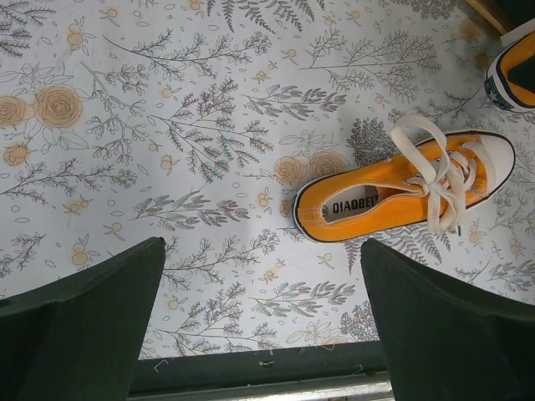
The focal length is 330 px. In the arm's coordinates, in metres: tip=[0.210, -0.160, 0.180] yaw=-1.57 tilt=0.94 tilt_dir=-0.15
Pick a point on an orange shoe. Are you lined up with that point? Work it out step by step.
Orange shoe: at (476, 169)
Spot straight below the gripper: (229, 232)
Gap right in the picture ≈ 0.236 m
Gap up in the picture ≈ 0.062 m
Picture right, in the arm's axes = (cos(yaw), sin(yaw)) = (cos(-1.57), sin(-1.57)) = (0.001, -1.000)
Picture up, in the arm's axes = (-sin(yaw), cos(yaw)) = (1.000, 0.001)
Move = gap right × picture right + gap up × picture up = 0.236 × (0.001, -1.000) + 0.062 × (1.000, 0.001) = (0.062, -0.236) m
Target = tip + move = (0.210, -0.160) + (0.062, -0.236) = (0.272, -0.396) m
Length of the move = √(0.062² + (-0.236)²) = 0.244 m
Lined up (within 0.02 m)? 0.244 ≥ 0.02, so no
